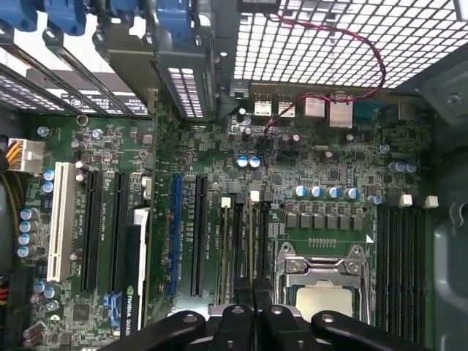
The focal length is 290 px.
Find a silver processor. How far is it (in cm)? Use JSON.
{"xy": [322, 298], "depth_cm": 21.8}
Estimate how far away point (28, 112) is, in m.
0.221
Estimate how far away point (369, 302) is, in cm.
22.4
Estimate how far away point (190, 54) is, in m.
0.121
